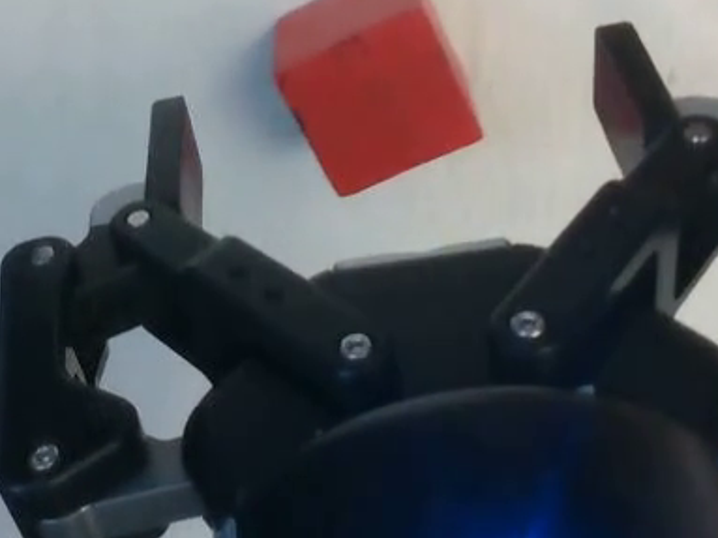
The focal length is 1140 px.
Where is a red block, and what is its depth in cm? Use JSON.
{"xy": [366, 72], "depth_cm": 33.5}
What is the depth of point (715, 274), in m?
0.418
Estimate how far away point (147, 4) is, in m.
0.384
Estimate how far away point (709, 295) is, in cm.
42.3
